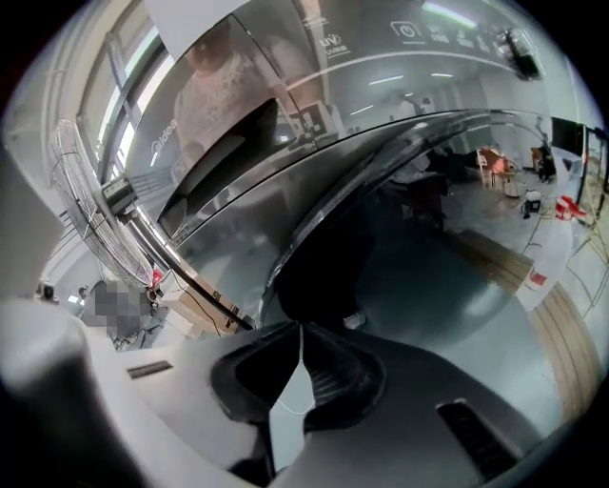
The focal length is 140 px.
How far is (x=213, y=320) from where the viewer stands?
2.796 ft

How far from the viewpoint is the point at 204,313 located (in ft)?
2.69
